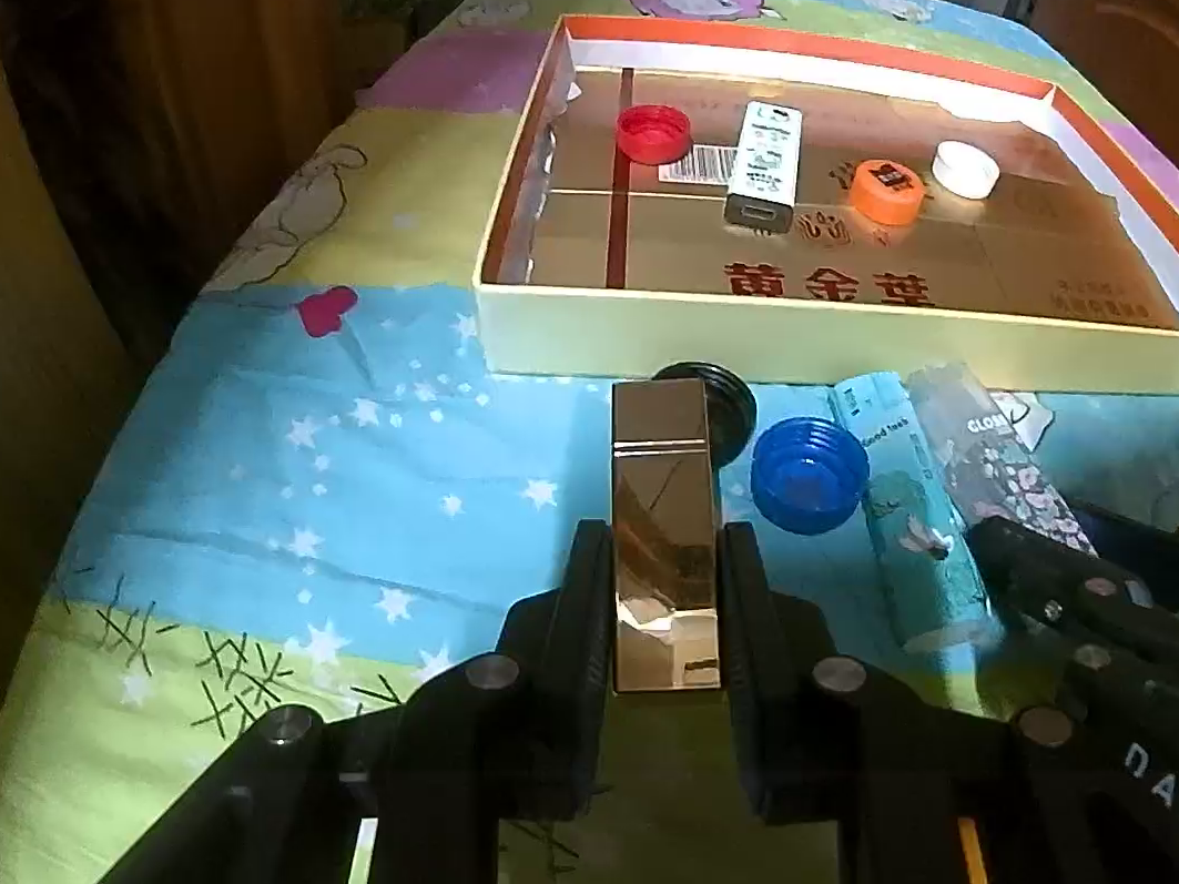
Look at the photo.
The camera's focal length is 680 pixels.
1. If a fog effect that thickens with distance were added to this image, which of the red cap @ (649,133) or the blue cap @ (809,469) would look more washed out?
the red cap
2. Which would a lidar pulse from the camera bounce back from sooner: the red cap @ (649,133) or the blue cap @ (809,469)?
the blue cap
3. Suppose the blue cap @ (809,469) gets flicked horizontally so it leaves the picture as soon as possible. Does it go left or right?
right
